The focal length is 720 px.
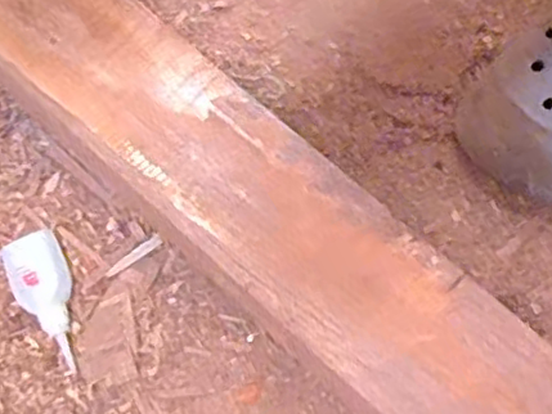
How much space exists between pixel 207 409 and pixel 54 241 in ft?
0.457

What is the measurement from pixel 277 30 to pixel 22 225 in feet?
0.705

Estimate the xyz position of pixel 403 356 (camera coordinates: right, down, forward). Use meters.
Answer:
(0.050, 0.059, 0.284)

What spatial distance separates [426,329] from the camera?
286 mm

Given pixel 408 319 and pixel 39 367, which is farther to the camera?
pixel 39 367

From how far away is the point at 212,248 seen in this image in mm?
300

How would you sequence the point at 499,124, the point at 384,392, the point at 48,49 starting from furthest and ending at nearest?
the point at 499,124 > the point at 48,49 > the point at 384,392

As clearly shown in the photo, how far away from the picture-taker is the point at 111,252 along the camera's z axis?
45.0 centimetres

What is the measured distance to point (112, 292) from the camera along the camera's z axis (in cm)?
44.2

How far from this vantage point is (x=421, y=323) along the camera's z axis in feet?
0.940

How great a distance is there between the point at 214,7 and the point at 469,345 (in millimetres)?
316

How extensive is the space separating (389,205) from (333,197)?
0.176m

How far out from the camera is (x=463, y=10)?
0.506 metres

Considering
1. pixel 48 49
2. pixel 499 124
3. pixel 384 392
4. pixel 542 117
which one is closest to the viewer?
pixel 384 392

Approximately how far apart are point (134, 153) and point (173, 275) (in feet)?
0.508

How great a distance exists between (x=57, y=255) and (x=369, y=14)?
0.267m

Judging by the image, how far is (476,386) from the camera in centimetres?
28.2

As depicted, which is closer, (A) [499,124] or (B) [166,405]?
(B) [166,405]

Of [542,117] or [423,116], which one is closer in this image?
[542,117]

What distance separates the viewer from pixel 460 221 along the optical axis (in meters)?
0.465

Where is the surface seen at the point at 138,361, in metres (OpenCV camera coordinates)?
(-0.082, 0.093, 0.433)

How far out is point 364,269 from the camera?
292mm

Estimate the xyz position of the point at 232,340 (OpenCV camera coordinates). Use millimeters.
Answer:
(-27, 81, 441)
